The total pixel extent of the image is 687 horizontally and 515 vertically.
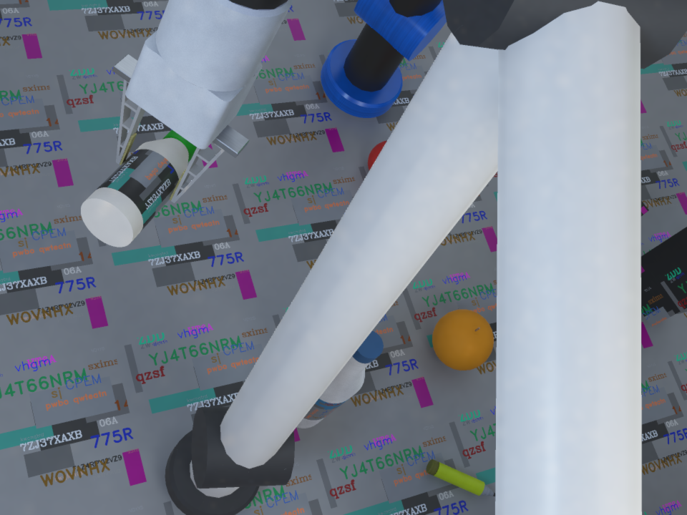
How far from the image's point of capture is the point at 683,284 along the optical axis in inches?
50.00

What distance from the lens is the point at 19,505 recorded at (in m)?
0.972

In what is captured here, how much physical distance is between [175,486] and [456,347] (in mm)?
383

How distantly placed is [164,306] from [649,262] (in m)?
0.677

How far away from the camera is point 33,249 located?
1.088 metres

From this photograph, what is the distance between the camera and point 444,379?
120.1cm

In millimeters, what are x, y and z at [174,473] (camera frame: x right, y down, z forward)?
(-183, 235, 1004)

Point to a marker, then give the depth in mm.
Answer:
(458, 478), 1133 mm

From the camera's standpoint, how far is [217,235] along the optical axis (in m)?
1.175

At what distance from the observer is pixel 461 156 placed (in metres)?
0.477

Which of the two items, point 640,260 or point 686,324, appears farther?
point 686,324

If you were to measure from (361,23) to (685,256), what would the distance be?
1.903ft

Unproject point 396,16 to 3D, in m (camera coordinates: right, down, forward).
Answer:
(0.066, -0.303, 1.160)

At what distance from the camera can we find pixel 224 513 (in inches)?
39.56

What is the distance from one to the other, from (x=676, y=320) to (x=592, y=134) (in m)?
1.082

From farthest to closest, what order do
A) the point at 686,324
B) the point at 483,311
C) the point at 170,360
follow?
the point at 686,324, the point at 483,311, the point at 170,360

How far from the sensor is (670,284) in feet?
4.228

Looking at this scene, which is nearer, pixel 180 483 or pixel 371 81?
pixel 180 483
